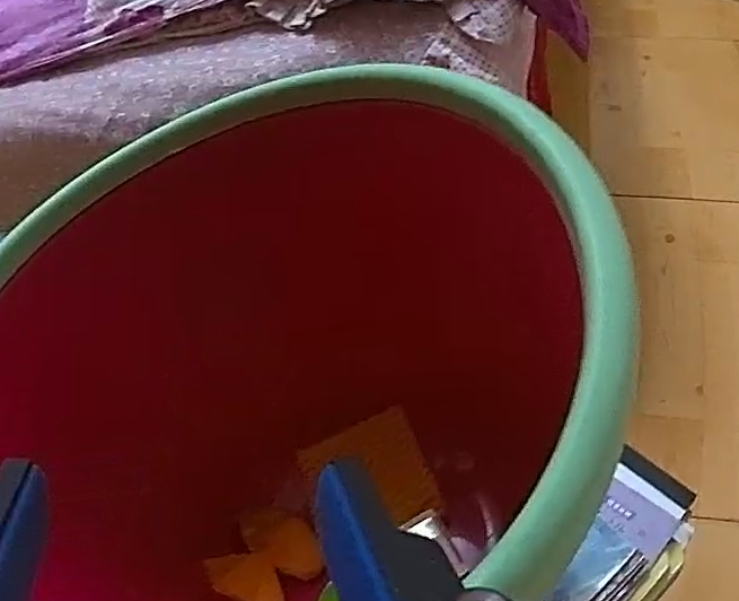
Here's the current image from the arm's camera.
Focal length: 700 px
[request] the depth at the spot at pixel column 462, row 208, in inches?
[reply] The camera is 10.6 inches from the spot at pixel column 462, row 208.
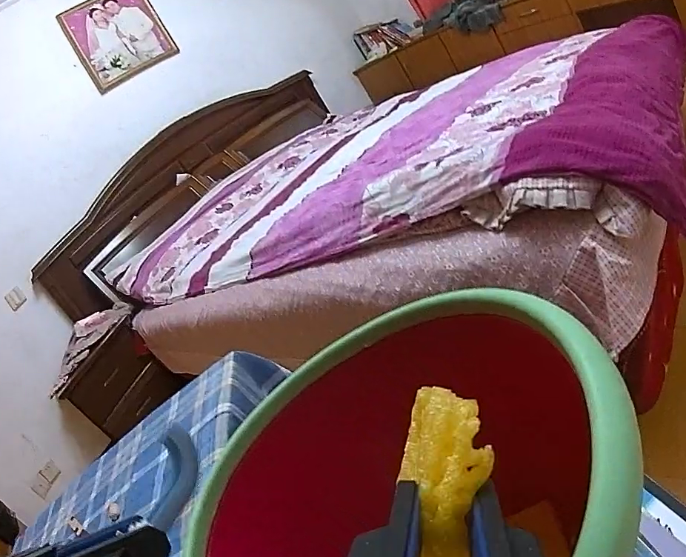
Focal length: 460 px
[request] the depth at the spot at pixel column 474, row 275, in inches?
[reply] The camera is 22.6 inches from the spot at pixel column 474, row 275.
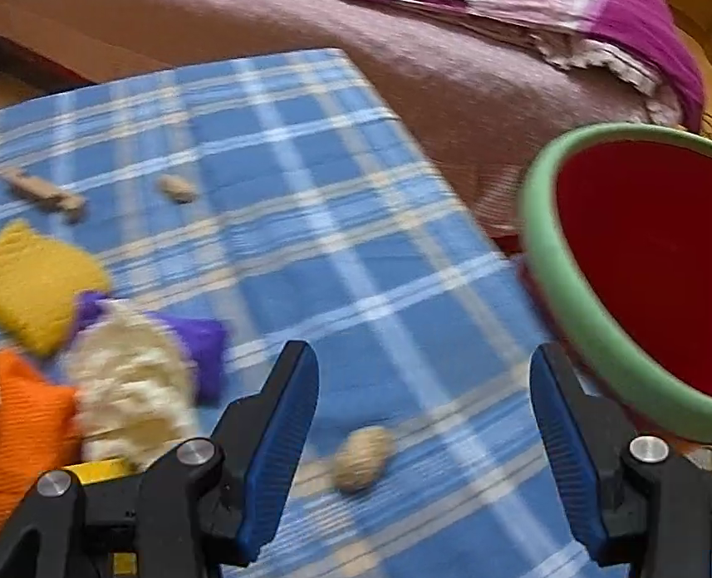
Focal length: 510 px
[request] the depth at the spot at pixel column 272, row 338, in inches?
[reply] The camera is 9.5 inches from the spot at pixel column 272, row 338.
